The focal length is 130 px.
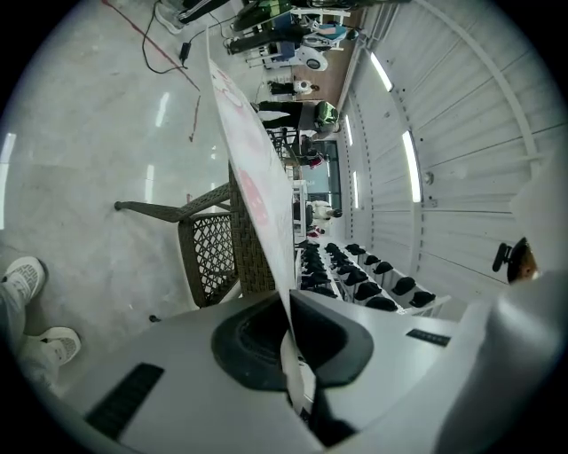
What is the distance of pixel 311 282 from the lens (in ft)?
3.91

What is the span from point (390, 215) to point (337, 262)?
215.1 centimetres

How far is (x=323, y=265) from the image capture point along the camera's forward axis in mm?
1644

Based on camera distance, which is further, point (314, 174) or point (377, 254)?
point (314, 174)

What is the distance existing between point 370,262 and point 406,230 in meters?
1.49

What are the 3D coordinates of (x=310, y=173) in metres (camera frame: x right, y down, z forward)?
(0.953, -1.986, 5.032)

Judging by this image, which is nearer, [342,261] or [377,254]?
[342,261]

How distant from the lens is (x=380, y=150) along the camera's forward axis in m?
2.79

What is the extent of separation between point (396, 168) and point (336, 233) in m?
3.19

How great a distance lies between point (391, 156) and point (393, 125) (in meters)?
0.72

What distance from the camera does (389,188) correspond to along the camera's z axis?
8.810 ft

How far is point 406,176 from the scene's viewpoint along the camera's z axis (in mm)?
2051

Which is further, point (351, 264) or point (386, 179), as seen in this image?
point (386, 179)

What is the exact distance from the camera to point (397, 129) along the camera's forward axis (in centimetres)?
200.7

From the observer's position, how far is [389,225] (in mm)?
2760

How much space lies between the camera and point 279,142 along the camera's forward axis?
2.88 m

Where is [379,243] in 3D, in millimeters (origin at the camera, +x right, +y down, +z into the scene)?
(2528, 535, 3178)
